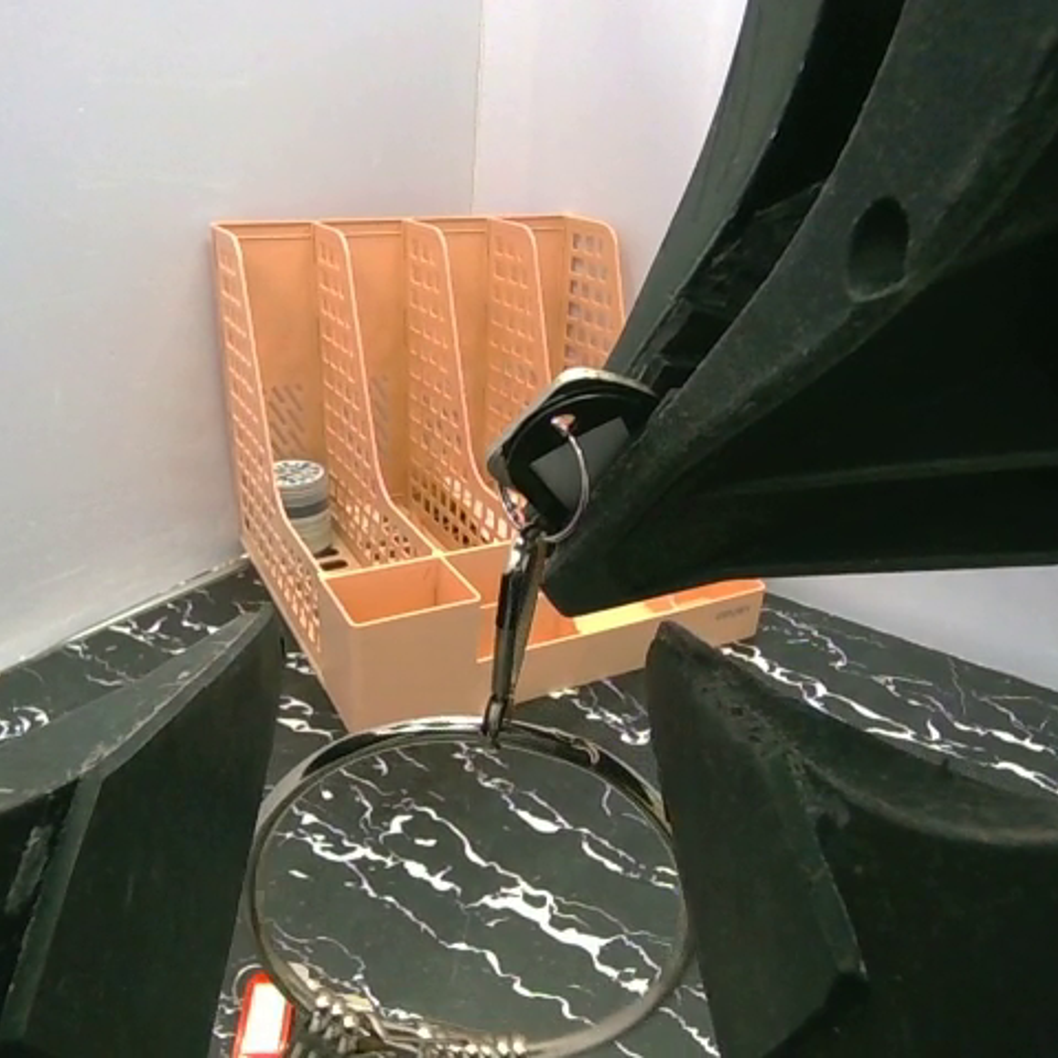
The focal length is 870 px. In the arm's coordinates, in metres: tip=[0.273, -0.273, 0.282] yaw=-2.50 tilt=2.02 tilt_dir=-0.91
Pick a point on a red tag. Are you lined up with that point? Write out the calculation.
Red tag: pixel (267, 1015)
Going straight down, the gripper lands: below the picture
Offset right in the picture ≈ -0.078 m
Offset up in the picture ≈ 0.122 m
Picture right, in the arm's axes = (cos(yaw), sin(yaw)) = (cos(-2.50), sin(-2.50)) = (-0.801, -0.598)
Picture up, in the arm's axes = (-sin(yaw), cos(yaw)) = (0.598, -0.801)
Move = offset right × picture right + offset up × picture up = -0.078 × (-0.801, -0.598) + 0.122 × (0.598, -0.801) = (0.135, -0.051) m
Target = tip + move = (0.273, -0.273) + (0.135, -0.051) = (0.408, -0.324) m
Length of the move = √(0.135² + (-0.051)²) = 0.144 m
Lined up (within 0.02 m)? 0.144 ≥ 0.02, so no
